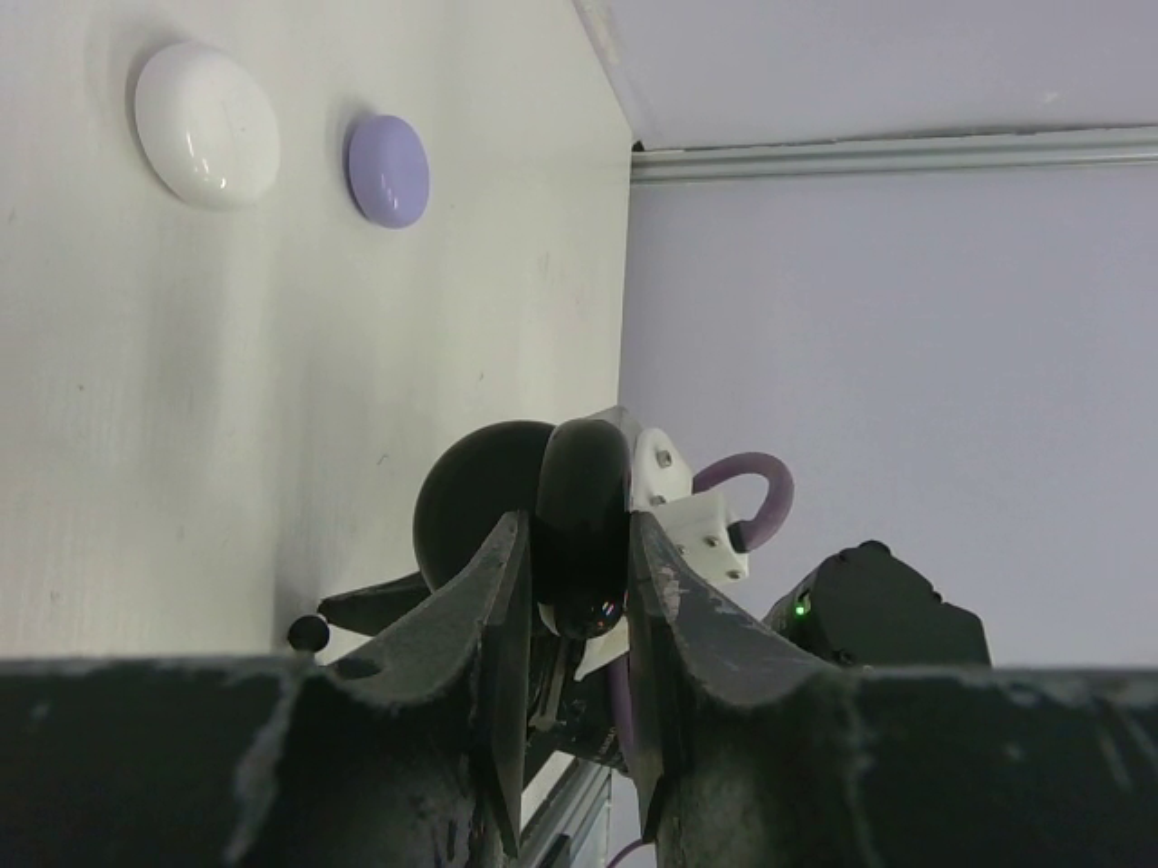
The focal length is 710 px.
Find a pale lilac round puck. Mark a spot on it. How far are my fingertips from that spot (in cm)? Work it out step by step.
Where the fingertips would meet: pixel (579, 523), depth ≈ 14.9 cm
Pale lilac round puck: pixel (388, 163), depth ≈ 30.8 cm
Forward = object depth - fingertip depth = 30.8 - 14.9 = 15.9 cm
Right of the fingertips ≈ -8.6 cm
Down from the fingertips ≈ -13.7 cm
Distance = √(forward² + right² + down²) = √(15.9² + (-8.6)² + (-13.7)²) = 22.7 cm
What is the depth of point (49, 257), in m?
0.185
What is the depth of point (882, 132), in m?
0.812
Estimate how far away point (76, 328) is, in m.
0.194
